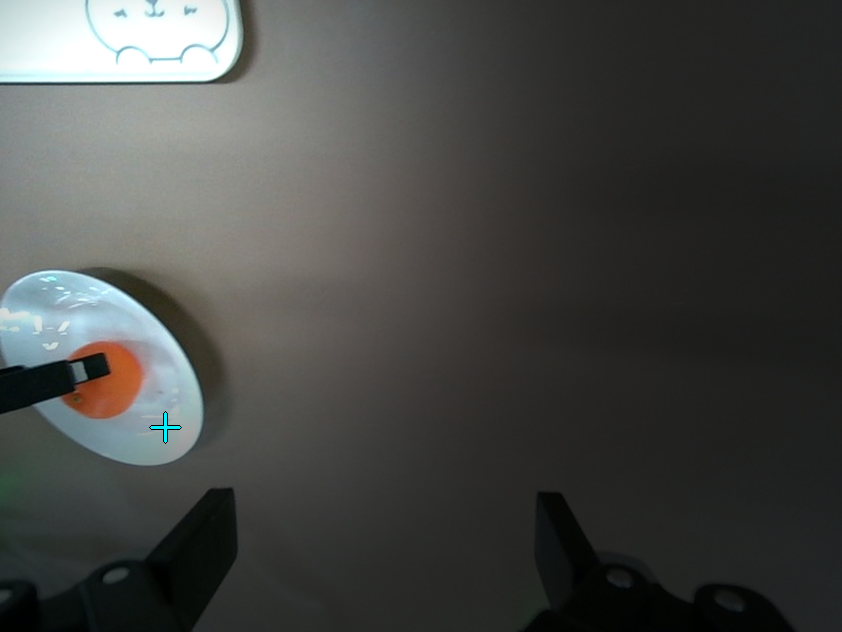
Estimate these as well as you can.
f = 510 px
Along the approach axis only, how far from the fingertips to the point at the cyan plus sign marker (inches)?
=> 14.0 inches
